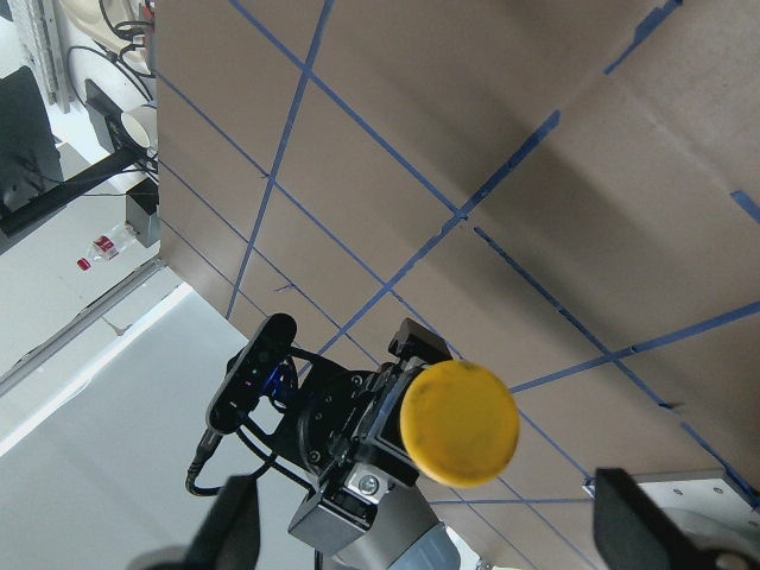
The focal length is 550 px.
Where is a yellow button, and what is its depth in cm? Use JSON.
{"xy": [460, 418], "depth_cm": 17.9}
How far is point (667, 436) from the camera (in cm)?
67.2
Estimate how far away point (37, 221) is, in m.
1.250
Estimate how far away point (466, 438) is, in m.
0.176
